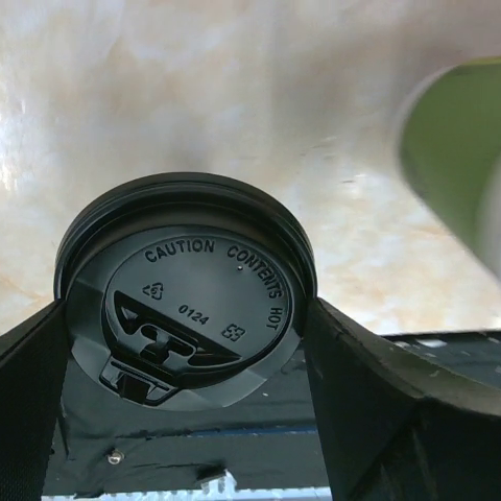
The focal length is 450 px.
The black lid at 185,276 lies at roughly 136mm from the camera.
A gripper closing on the black lid at 185,276 needs an opening of about 82mm.
